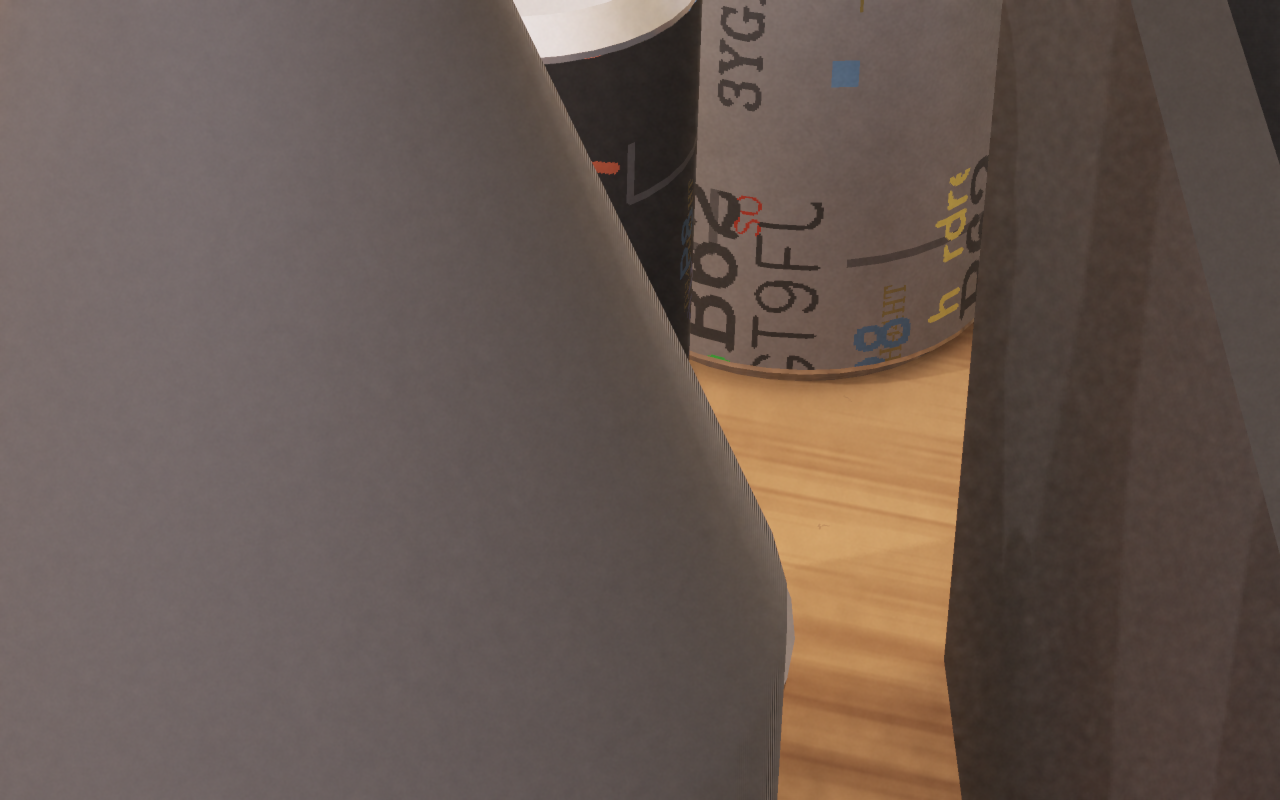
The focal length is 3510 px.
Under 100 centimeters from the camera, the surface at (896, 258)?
Yes.

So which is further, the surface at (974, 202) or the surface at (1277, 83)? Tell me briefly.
Looks like the surface at (974, 202).

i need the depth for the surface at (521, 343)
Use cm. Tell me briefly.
About 23.0 centimeters from the camera.

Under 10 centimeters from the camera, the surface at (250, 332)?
No.

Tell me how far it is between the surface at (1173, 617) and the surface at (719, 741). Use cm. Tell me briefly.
Close to 11.2 centimeters.

